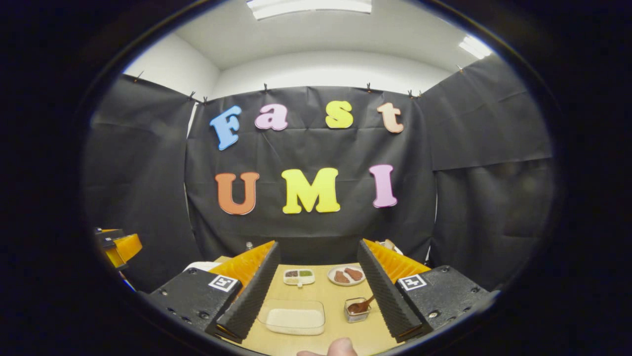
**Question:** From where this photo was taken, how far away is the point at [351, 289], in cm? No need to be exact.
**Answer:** roughly 56 centimetres

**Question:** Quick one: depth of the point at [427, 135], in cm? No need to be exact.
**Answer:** roughly 106 centimetres

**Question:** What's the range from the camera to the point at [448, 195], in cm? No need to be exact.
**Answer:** roughly 84 centimetres

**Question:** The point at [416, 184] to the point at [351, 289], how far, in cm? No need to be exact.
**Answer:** roughly 91 centimetres

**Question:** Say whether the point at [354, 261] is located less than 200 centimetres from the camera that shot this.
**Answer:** yes

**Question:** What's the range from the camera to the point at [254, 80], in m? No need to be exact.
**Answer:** roughly 1.27 metres

